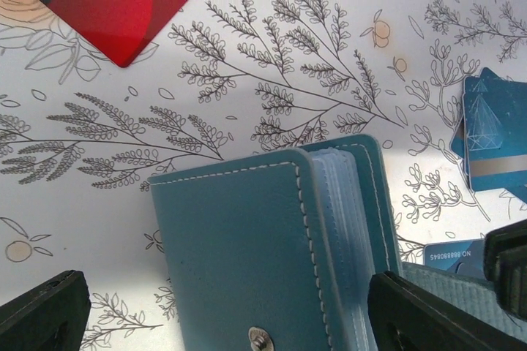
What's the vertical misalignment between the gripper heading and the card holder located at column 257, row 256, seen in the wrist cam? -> Up 1.5 cm
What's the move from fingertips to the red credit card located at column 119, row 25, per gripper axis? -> Left 4.4 cm, up 7.2 cm and forward 6.7 cm
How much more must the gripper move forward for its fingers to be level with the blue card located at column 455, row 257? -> 6.3 cm
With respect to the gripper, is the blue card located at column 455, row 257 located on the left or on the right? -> Right
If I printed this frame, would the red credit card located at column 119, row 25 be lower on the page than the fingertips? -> No
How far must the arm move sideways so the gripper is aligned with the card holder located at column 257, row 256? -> Right 0.8 cm
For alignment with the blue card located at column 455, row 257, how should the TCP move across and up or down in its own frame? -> Right 12.1 cm and down 3.9 cm
